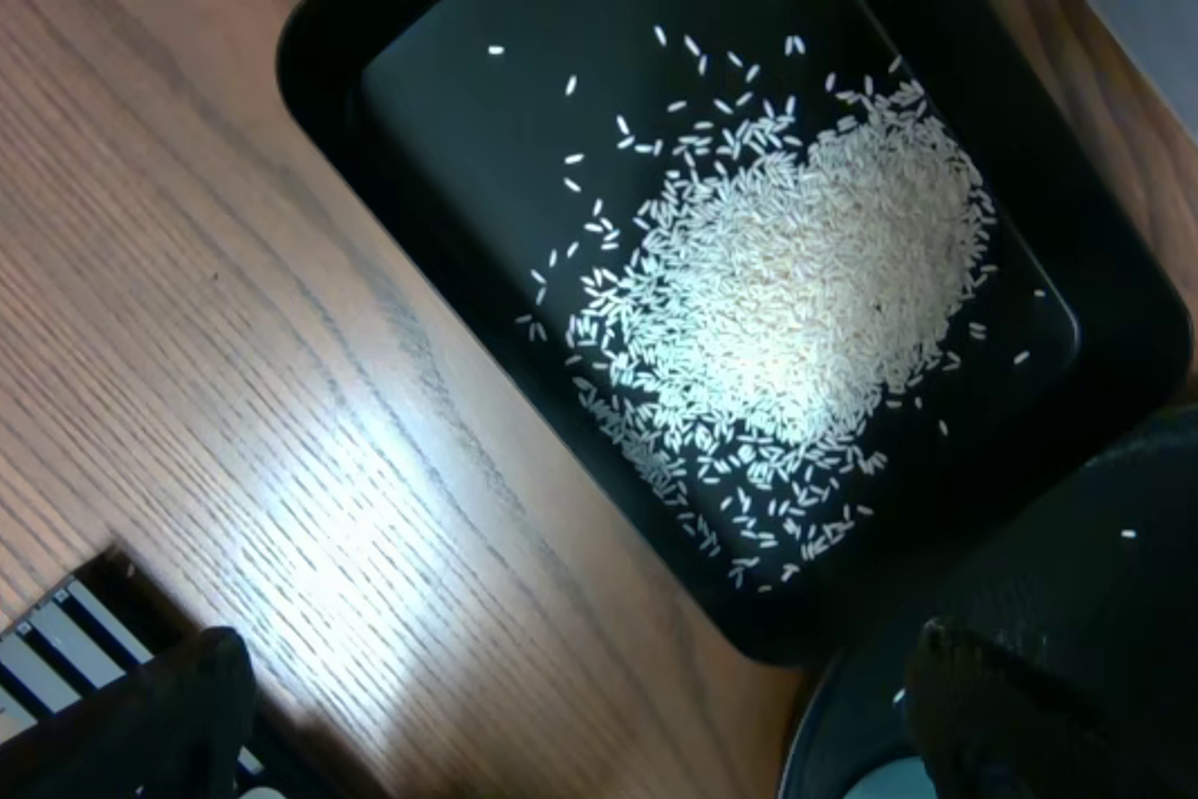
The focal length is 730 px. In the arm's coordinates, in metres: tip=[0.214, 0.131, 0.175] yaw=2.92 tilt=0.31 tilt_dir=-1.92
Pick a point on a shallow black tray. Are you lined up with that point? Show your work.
Shallow black tray: at (445, 124)
Spot straight below the gripper: (559, 425)
Error right in the image: about -0.041 m
Error up in the image: about 0.107 m
Image right, in the arm's axes = (cos(yaw), sin(yaw)) = (cos(2.92), sin(2.92)) = (-0.976, 0.220)
Image up, in the arm's axes = (-sin(yaw), cos(yaw)) = (-0.220, -0.976)
Move = error right * image right + error up * image up = -0.041 * (-0.976, 0.220) + 0.107 * (-0.220, -0.976) = (0.016, -0.113) m
Target = tip + move = (0.214, 0.131) + (0.016, -0.113) = (0.230, 0.018) m
Distance to move = sqrt(0.016^2 + (-0.113)^2) = 0.114 m
Lined up (within 0.02 m)? 0.114 >= 0.02, so no
